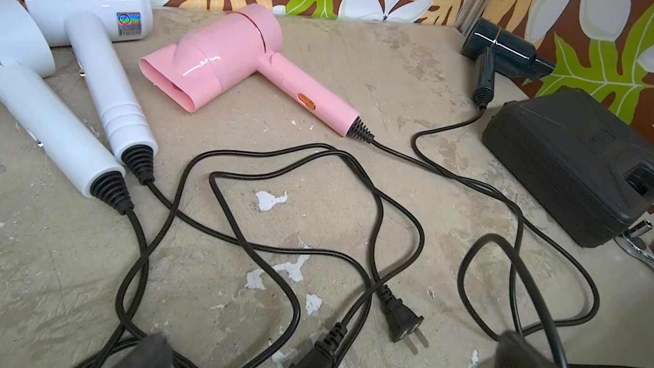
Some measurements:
If the aim is to nudge the pink blow dryer near (222,53) so it ends up nearer the plug near (405,322), should the gripper contact the pink blow dryer near (222,53) on its left or right side from the camera's perspective?

Left.

After a 90-degree counterclockwise rotation of the image, is the illegible sticker near (129,19) positioned below or above the plug near (405,322)?

Below.

Plotting raw top-origin pixel (x, y) centers on a standard y-up chart, which point sits nearer the chart's bottom, the pink blow dryer near (222,53) or the plug near (405,322)?

The pink blow dryer.

Would the centre of the photo get closer to the illegible sticker near (129,19) if the illegible sticker near (129,19) were nudged slightly leftward?

No.

